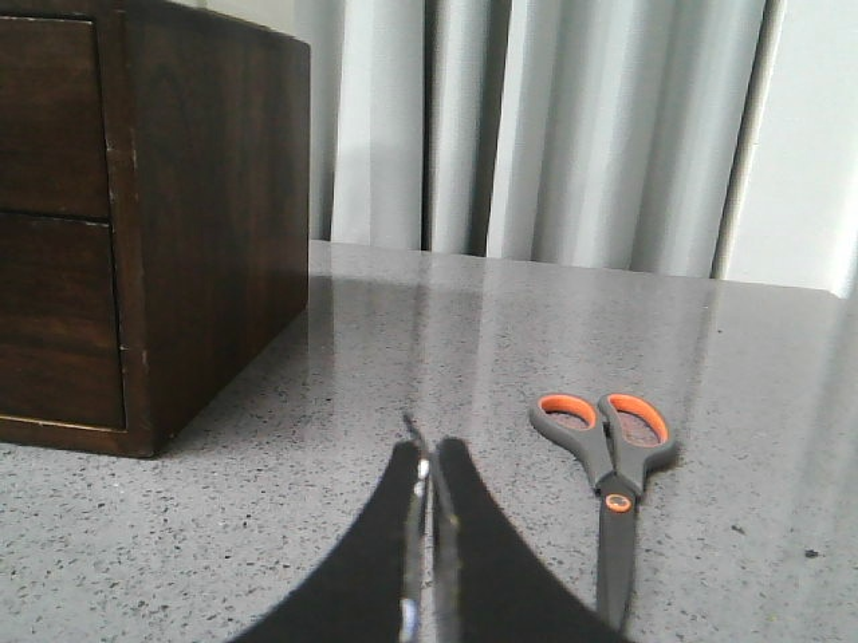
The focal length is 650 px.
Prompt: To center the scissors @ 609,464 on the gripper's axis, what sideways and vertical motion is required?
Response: It's 88mm right and 115mm down in the gripper's frame.

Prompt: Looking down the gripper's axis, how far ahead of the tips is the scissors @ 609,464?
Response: Approximately 176mm.

